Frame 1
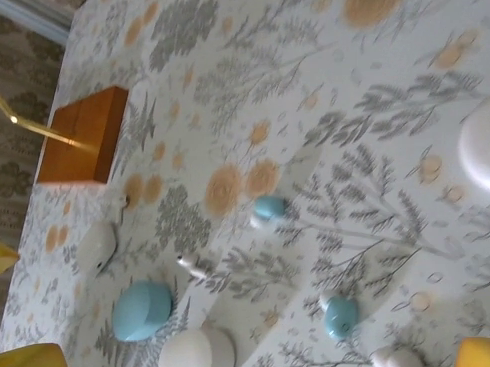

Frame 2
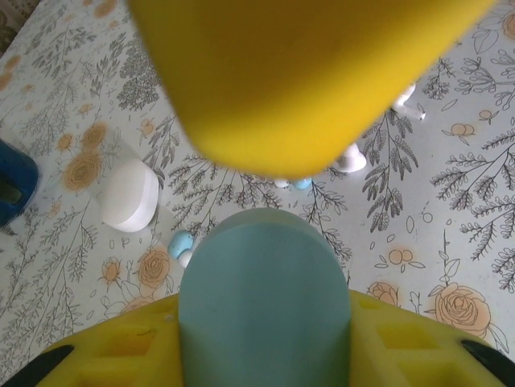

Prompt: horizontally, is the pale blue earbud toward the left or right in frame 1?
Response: Right

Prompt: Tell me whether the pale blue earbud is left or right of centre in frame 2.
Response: Left

